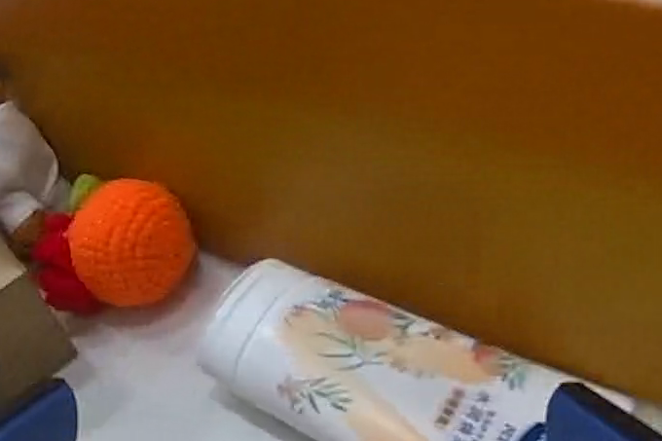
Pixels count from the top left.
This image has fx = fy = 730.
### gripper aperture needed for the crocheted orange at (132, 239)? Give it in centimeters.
4.1 centimeters.

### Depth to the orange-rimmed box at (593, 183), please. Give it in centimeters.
14.6 centimeters.

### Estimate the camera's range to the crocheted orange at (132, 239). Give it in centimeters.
22.6 centimeters.

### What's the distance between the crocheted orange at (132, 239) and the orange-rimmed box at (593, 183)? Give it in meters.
0.142 meters.

